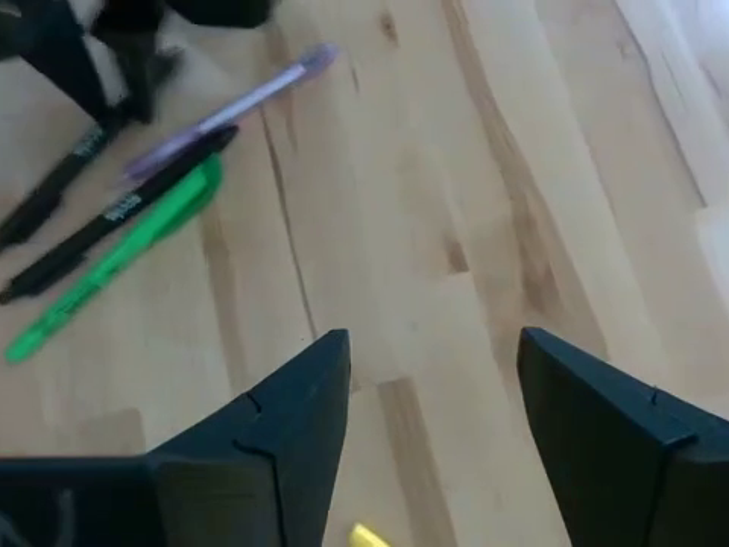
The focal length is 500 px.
Robot, how far forward along the tool axis is the green marker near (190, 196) from your fingertips?
[A] 0.08 metres [B] 0.04 metres [C] 0.15 metres [D] 0.31 metres
[C]
Determine the left-right offset of the green marker from the fingertips.
[A] right by 0.12 metres [B] left by 0.12 metres
[B]
How much lateral travel brings the tool tip in line with the dark pen near (58, 263)?
[A] right by 0.18 metres [B] left by 0.18 metres
[B]
From the tips of the fingers, how far forward along the approach axis is the dark pen near (58, 263)?
[A] 0.22 metres [B] 0.13 metres [C] 0.36 metres
[B]
